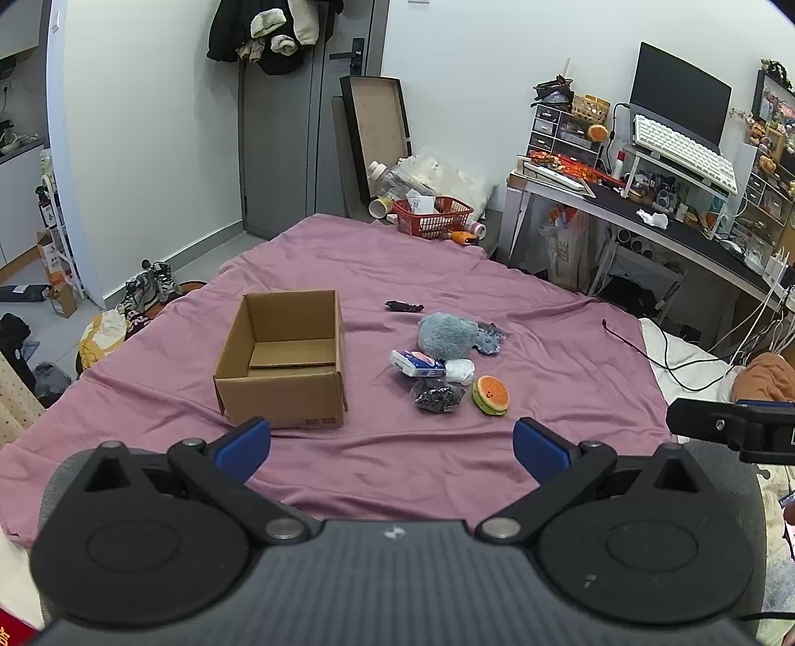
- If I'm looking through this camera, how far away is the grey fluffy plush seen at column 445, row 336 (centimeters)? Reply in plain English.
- Measured from the camera, the grey fluffy plush seen at column 445, row 336 is 53.1 cm away.
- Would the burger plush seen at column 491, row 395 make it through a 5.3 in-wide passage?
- yep
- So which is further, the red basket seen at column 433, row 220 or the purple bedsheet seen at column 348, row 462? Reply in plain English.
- Of the two, the red basket seen at column 433, row 220 and the purple bedsheet seen at column 348, row 462, the farther is the red basket.
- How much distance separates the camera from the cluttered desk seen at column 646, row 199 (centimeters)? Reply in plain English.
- From the lens, the cluttered desk seen at column 646, row 199 is about 85.0 cm away.
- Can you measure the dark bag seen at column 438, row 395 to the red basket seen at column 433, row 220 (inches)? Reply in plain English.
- The Euclidean distance from the dark bag seen at column 438, row 395 to the red basket seen at column 433, row 220 measures 23.3 in.
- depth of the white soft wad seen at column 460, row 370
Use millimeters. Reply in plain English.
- In camera coordinates, the white soft wad seen at column 460, row 370 has a depth of 530 mm.
